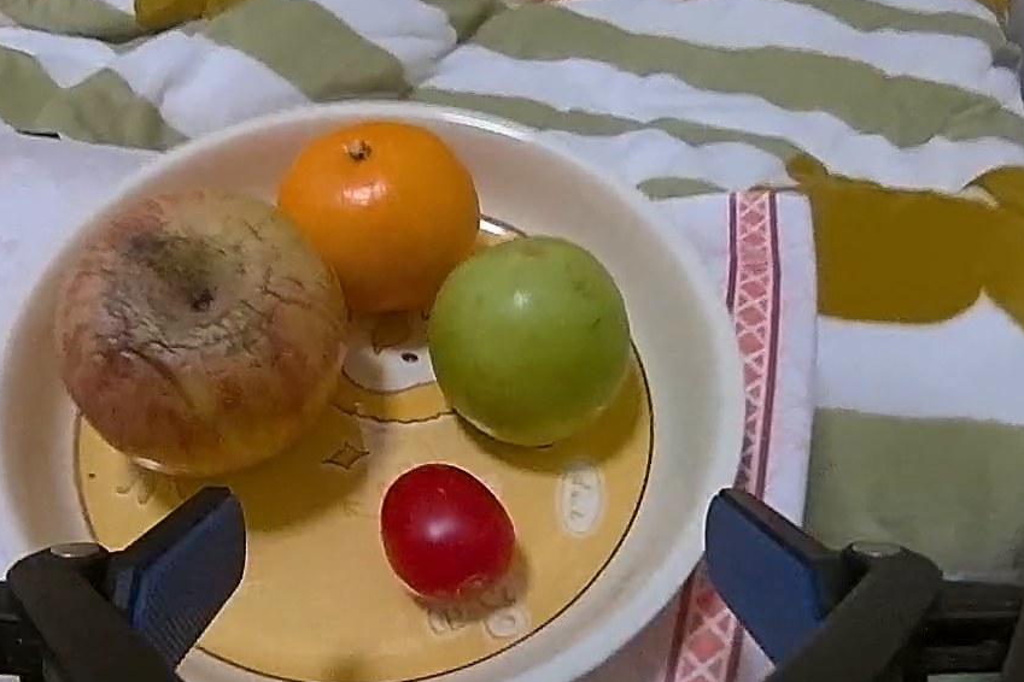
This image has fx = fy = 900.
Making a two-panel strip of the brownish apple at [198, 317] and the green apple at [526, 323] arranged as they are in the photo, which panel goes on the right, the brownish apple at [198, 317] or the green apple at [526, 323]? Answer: the green apple
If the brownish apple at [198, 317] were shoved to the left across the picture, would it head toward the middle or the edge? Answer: the edge
